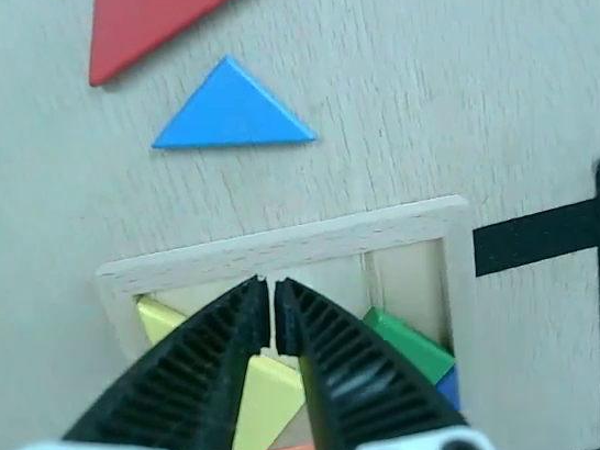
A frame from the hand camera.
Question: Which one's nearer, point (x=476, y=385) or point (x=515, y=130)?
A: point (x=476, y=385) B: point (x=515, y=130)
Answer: B

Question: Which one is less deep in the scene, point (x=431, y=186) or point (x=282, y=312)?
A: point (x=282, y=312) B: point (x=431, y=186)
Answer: A

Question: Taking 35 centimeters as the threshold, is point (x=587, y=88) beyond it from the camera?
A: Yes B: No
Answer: B

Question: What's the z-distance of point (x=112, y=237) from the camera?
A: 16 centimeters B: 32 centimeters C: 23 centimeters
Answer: A

